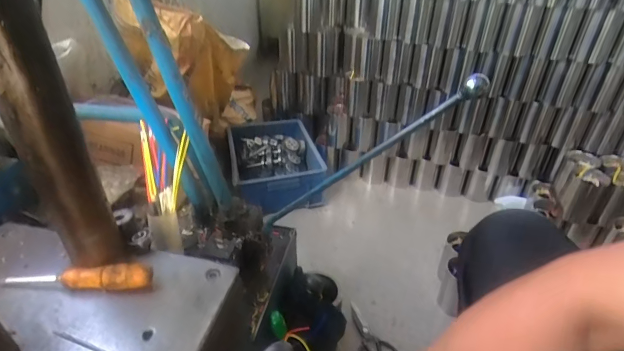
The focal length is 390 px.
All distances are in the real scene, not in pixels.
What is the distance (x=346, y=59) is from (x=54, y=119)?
3.526 ft

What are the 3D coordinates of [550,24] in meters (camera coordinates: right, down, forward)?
(0.690, -0.435, 1.117)

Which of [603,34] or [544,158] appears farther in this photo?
[544,158]

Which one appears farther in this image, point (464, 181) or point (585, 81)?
point (464, 181)

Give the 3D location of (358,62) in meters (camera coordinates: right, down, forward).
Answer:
(0.149, -0.363, 1.241)

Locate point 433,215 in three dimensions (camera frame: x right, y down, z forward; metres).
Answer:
(0.419, 0.137, 1.328)

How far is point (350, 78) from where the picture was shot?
3.989ft

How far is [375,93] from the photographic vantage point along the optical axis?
1249 mm

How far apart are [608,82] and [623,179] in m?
0.267

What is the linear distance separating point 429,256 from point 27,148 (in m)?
1.048

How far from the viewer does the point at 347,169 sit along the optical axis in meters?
0.550

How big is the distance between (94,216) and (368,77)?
938mm

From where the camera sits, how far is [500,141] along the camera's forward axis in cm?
119.7

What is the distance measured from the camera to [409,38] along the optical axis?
1.170 m

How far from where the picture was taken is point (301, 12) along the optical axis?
125.1 cm

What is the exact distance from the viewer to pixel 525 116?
3.768 ft

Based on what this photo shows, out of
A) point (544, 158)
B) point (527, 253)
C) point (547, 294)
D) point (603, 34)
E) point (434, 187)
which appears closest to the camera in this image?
point (547, 294)

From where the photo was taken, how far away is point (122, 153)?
96.7 cm

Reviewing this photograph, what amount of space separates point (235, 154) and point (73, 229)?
876mm

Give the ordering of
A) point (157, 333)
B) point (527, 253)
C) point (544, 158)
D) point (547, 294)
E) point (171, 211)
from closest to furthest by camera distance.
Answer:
point (547, 294) → point (157, 333) → point (527, 253) → point (171, 211) → point (544, 158)

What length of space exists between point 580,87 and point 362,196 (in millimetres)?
713

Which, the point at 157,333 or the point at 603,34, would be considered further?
the point at 603,34

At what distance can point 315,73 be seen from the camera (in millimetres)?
1421
